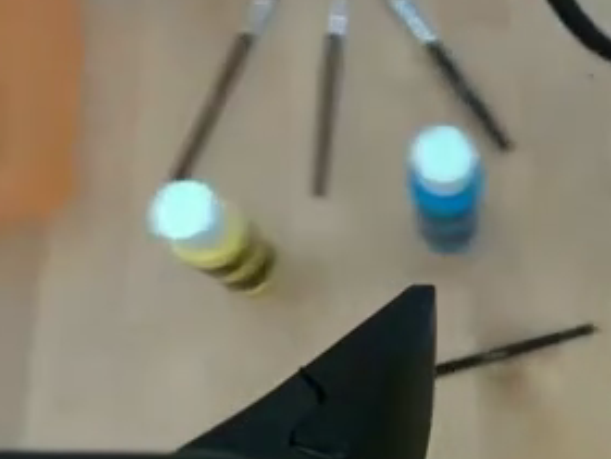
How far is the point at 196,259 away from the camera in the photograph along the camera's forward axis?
1.100 ft

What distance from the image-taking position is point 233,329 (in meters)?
0.399

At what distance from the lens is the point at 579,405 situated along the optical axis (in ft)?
1.134

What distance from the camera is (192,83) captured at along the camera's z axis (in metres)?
0.451

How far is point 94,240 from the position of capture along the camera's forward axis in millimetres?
432

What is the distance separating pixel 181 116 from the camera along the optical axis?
1.461ft

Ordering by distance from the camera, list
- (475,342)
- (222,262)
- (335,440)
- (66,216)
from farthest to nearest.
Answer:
1. (66,216)
2. (475,342)
3. (222,262)
4. (335,440)

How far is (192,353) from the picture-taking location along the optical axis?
0.400 m

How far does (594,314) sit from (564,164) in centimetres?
8.8

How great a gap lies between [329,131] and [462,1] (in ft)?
0.395

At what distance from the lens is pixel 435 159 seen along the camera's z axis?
0.296 meters

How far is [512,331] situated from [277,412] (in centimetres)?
31.8

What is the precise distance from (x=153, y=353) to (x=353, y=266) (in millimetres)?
115

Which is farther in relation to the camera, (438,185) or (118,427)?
(118,427)

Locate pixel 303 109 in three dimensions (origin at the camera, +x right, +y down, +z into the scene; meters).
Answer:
(0.000, -0.072, 0.430)

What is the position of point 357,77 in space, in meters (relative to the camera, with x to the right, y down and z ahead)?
(0.032, -0.093, 0.429)

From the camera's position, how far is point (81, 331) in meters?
0.417

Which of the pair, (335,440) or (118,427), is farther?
(118,427)

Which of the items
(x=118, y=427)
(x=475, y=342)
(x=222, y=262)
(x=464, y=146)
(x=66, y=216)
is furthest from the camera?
(x=66, y=216)

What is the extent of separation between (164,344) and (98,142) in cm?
13.1

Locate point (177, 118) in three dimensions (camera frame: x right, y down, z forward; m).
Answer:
(-0.074, -0.067, 0.446)

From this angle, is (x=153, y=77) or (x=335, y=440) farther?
(x=153, y=77)

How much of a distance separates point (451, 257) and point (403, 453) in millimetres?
311
